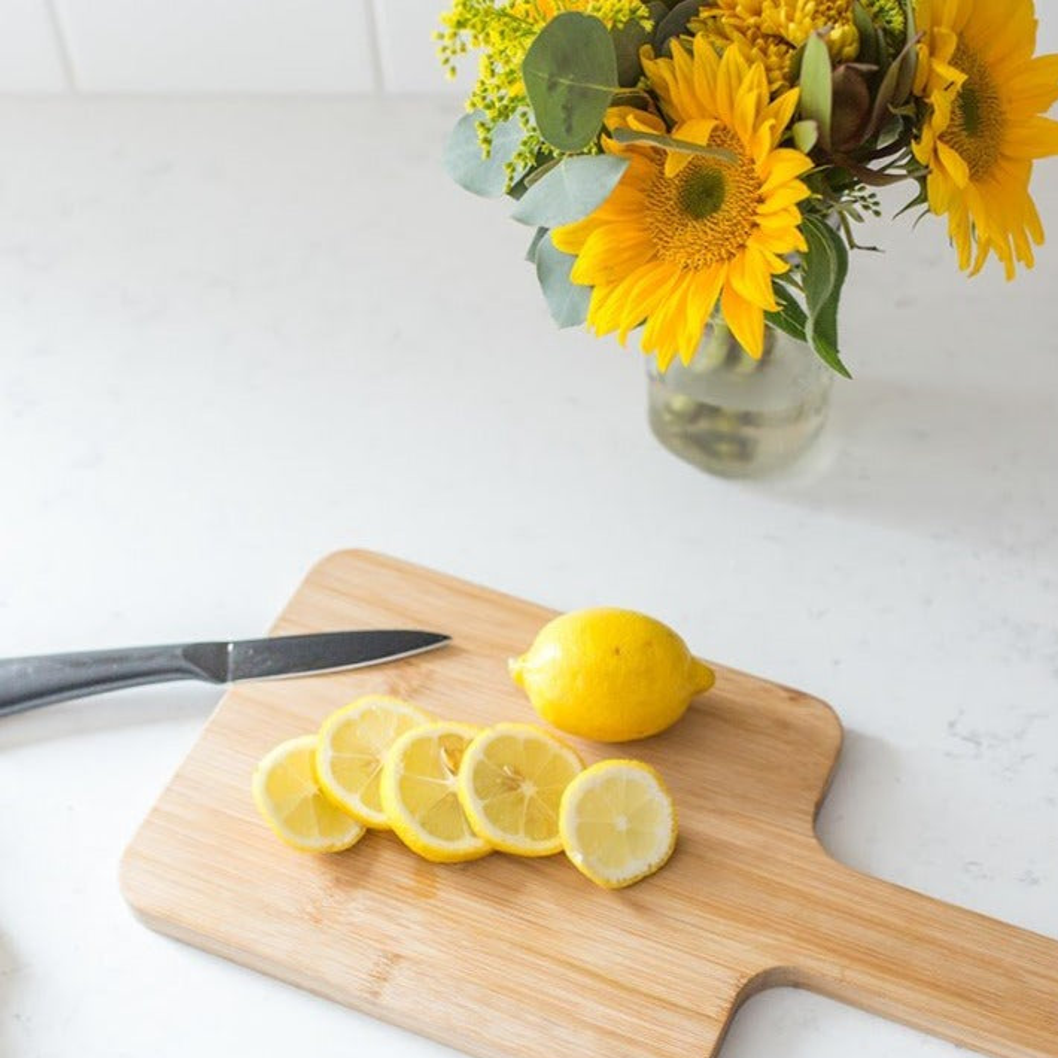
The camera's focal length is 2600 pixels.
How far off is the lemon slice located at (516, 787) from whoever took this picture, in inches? 40.8 in
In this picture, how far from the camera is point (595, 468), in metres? 1.207 m
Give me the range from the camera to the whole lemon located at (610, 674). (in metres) 1.048 m
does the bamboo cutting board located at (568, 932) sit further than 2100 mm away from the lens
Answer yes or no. No
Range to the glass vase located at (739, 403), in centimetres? 116.5 cm
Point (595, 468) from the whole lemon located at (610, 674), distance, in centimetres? 18.4 cm
